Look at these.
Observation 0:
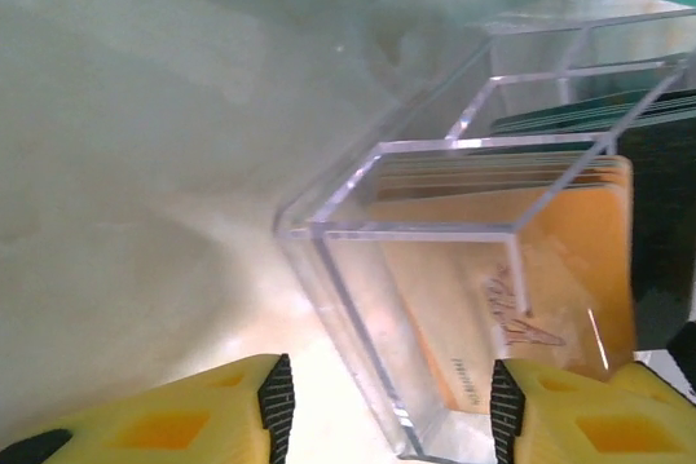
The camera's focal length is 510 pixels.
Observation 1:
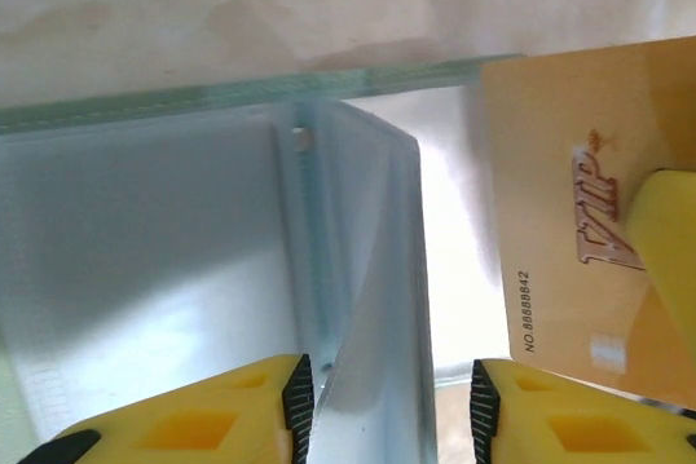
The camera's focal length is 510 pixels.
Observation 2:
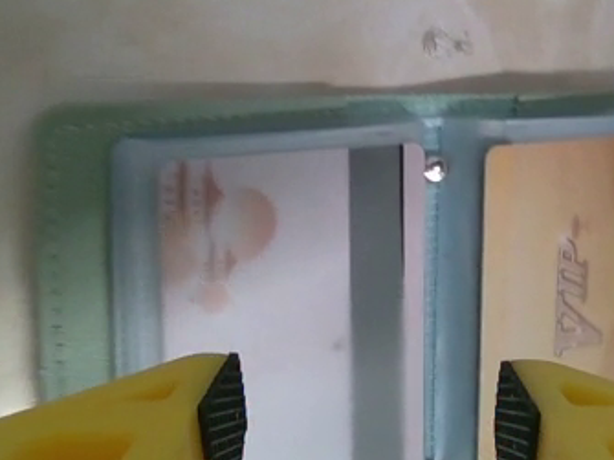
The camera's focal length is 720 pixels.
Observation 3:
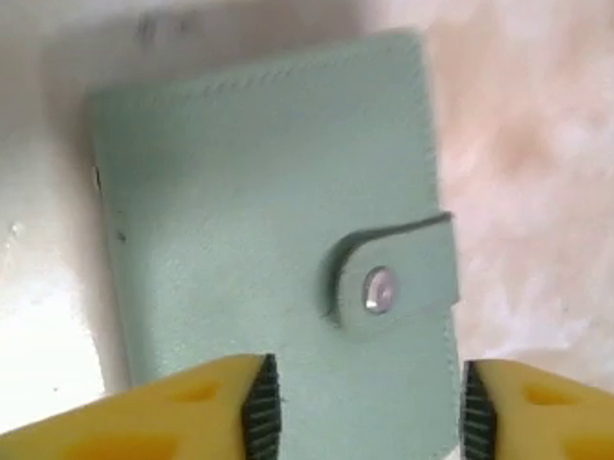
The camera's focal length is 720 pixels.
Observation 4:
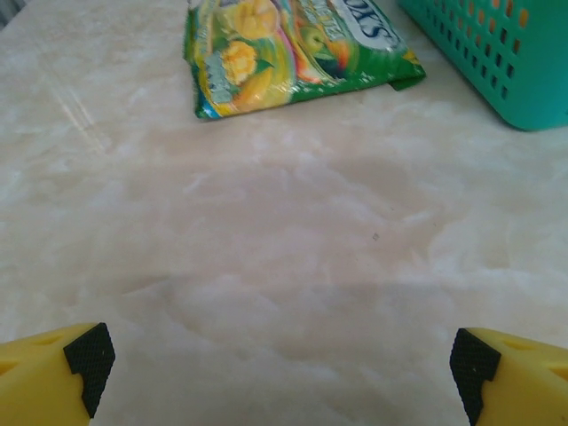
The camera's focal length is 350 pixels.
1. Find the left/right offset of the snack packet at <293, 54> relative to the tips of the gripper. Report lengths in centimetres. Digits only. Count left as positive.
-0.7
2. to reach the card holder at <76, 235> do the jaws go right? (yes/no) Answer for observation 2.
no
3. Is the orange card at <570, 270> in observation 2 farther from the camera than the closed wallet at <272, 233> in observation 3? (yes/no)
yes
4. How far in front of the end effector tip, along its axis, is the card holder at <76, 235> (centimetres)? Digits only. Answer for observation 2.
3.3
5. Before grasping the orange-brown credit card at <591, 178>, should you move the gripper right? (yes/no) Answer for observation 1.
yes
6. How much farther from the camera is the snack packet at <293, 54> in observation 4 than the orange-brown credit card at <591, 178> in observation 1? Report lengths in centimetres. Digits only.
10.1
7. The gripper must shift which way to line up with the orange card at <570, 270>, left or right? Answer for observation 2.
right
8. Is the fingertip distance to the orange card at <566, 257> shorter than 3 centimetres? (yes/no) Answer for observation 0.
no
